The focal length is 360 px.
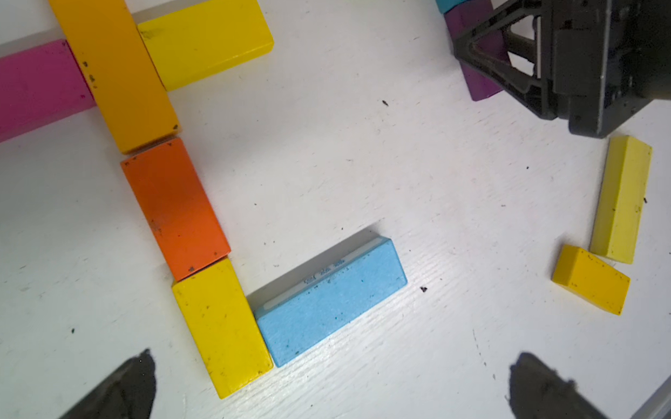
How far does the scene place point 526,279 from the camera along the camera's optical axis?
27.1 centimetres

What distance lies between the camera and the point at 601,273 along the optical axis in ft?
0.902

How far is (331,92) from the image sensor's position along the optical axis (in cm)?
21.3

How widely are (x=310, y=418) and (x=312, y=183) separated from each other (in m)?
0.128

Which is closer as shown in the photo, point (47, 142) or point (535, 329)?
point (47, 142)

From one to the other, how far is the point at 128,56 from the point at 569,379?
355 millimetres

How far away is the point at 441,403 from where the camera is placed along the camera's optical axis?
254 mm

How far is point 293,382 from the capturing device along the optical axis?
0.721 feet

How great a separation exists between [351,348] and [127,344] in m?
0.121

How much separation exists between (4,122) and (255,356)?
0.502ft

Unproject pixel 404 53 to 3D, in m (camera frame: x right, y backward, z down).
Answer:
(0.044, -0.226, -0.095)

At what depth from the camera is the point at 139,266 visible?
0.188 metres

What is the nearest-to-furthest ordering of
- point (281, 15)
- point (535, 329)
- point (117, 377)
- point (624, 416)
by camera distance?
point (117, 377) < point (281, 15) < point (535, 329) < point (624, 416)

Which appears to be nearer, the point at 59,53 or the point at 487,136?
the point at 59,53

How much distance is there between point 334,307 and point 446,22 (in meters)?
0.185

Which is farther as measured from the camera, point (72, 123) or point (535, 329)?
point (535, 329)

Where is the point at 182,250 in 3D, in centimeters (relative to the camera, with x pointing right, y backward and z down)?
(-7.5, -18.0, 1.8)

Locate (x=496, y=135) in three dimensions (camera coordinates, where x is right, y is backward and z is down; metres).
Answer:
(0.114, -0.254, -0.050)

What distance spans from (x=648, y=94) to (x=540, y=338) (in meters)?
0.178

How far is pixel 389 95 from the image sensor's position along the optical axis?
8.86 inches

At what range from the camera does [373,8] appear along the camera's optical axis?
217 millimetres

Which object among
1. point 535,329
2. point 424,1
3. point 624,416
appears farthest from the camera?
point 624,416

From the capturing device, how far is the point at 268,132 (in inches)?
7.99
